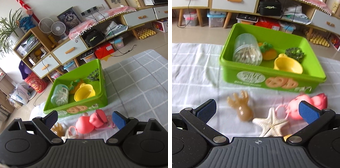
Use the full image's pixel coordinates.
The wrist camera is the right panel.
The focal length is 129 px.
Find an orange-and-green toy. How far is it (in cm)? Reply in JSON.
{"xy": [268, 50], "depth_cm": 38.3}
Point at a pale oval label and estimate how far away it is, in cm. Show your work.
Location: (251, 77)
Opposite edges: (236, 75), (265, 80)
Size in the image = √((265 − 236)² + (80 − 75)²) = 29 px
Actual size ≈ 6.2 cm
Depth = focal length × actual size / size in the image = 129 × 6.2 / 29 = 27.6 cm
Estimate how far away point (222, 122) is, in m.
0.22
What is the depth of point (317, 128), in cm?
6.6
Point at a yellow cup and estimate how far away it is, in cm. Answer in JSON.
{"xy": [288, 63], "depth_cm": 35.5}
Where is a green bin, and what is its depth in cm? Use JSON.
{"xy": [315, 66], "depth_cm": 32.7}
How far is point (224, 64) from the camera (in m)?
0.24
